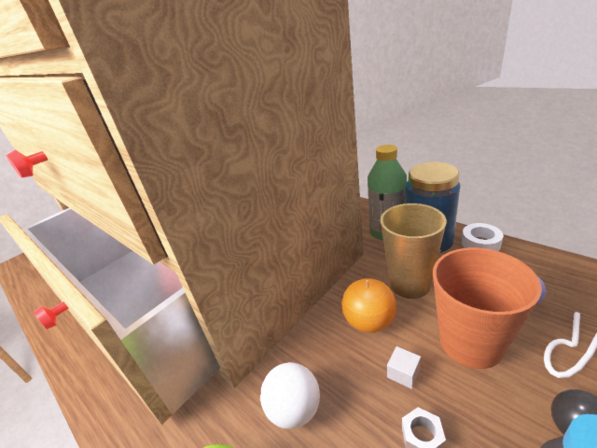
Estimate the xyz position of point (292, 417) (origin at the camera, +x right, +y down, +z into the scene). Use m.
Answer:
(-0.005, 0.170, 0.297)

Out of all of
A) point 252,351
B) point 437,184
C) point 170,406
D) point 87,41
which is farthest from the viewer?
point 437,184

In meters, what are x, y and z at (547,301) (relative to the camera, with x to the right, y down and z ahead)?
(0.296, 0.092, 0.402)

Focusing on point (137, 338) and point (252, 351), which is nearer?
point (137, 338)

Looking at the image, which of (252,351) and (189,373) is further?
(252,351)

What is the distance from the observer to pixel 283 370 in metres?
0.32

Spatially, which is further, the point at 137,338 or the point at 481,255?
the point at 481,255

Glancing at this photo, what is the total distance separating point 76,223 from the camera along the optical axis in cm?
52.3

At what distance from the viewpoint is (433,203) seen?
0.45 metres

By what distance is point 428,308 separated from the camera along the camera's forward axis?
1.375 ft

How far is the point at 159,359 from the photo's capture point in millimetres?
312

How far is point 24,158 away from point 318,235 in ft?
1.02

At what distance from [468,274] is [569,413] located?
0.459 ft

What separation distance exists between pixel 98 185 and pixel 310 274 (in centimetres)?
25.3

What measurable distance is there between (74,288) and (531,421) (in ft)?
1.39

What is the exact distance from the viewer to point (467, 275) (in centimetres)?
36.7

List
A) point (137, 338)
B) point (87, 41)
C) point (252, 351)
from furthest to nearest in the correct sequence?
1. point (252, 351)
2. point (137, 338)
3. point (87, 41)

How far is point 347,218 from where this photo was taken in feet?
1.50

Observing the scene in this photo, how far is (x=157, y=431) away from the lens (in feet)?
1.13

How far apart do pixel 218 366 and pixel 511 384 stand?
0.985 ft

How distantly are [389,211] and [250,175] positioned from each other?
199 mm

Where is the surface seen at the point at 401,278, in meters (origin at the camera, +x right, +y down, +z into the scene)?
(0.128, 0.068, 0.419)

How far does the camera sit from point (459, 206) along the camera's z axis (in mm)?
2141
